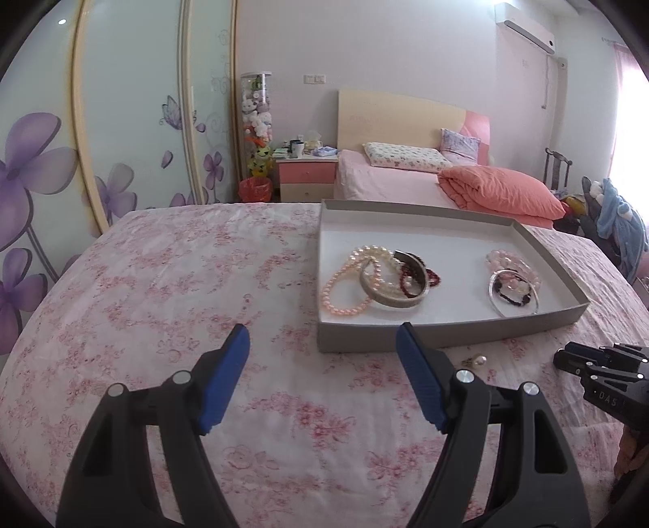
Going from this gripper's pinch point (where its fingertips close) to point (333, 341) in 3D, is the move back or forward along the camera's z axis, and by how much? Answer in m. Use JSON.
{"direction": "forward", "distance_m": 0.038}

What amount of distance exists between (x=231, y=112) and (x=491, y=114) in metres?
2.45

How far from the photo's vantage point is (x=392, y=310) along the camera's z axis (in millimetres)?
212

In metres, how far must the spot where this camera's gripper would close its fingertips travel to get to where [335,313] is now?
0.08

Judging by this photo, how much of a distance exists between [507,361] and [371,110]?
2110 mm

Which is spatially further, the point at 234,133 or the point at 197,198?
the point at 234,133

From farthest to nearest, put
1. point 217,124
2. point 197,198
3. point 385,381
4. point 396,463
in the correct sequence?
1. point 217,124
2. point 197,198
3. point 385,381
4. point 396,463

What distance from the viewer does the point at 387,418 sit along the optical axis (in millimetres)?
137

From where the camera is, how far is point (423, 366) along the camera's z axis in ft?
0.27

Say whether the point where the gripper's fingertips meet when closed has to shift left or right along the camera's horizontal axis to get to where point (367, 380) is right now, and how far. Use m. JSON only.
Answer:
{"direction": "right", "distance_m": 0.031}

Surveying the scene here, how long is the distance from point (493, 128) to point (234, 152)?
2.53 metres

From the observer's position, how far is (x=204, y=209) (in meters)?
0.38

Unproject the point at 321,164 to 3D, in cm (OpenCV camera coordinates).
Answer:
(-1.6, -75.4, 177.3)

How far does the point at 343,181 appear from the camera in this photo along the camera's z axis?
1502mm

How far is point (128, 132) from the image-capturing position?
0.67 m

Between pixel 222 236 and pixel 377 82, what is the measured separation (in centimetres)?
210.4

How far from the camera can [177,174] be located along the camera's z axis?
3.702 feet

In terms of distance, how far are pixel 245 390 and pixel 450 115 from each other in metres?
2.43

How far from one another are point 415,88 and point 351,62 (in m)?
0.60

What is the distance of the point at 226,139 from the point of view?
1691 mm

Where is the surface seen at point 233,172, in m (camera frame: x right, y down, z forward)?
(-0.779, -0.797, 1.957)

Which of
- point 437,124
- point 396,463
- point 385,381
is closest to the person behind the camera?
point 396,463

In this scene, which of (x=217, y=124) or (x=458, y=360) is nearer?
(x=458, y=360)

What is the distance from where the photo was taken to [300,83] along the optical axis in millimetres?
1671

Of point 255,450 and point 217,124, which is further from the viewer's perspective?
point 217,124

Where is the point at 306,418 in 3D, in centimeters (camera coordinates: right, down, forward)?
(-1.1, 9.7, 13.7)

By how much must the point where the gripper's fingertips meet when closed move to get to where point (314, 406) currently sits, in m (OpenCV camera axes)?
(-0.006, 0.058, 0.014)
